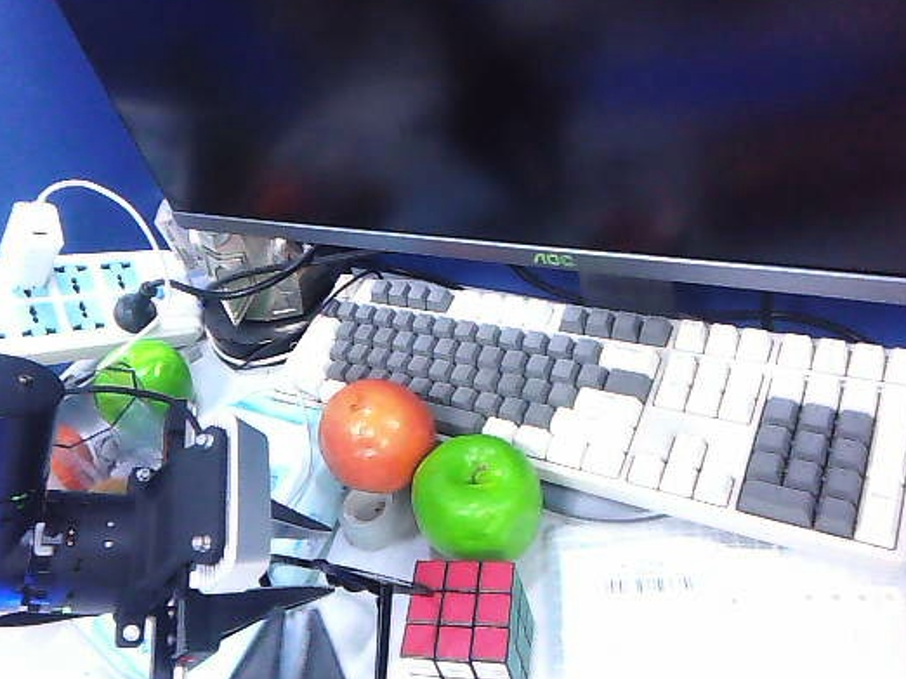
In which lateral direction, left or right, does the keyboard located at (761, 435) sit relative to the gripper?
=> right
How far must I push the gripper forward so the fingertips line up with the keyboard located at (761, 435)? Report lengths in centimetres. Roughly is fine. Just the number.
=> 30
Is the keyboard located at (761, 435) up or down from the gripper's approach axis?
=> down
